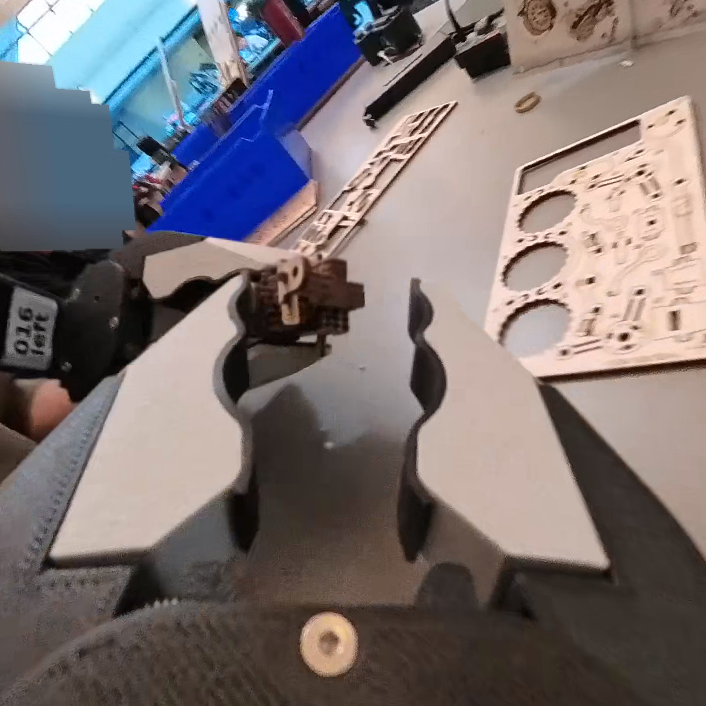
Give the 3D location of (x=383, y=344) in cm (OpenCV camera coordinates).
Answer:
(1.8, -0.7, 28.7)

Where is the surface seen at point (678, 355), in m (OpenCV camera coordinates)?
(0.111, -0.001, 0.166)

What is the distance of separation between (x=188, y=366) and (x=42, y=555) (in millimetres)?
40

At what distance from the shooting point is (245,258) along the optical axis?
20.0cm

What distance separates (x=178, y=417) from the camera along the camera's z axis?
8.3 cm

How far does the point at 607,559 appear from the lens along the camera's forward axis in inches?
2.59

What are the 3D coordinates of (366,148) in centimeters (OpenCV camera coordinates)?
(1.5, -24.9, 54.8)

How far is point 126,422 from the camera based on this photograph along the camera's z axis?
81 millimetres

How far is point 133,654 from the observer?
0.050m

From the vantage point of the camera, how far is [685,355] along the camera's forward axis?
0.164m

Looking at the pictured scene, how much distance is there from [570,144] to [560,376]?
0.543ft

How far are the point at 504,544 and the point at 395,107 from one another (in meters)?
0.615

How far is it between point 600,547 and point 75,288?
26.8 centimetres

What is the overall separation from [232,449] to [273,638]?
32 mm

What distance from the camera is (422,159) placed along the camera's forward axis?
1.377ft

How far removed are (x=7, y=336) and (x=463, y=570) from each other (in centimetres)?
24.0

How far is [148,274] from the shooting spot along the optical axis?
0.754ft

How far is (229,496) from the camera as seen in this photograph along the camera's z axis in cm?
7.1
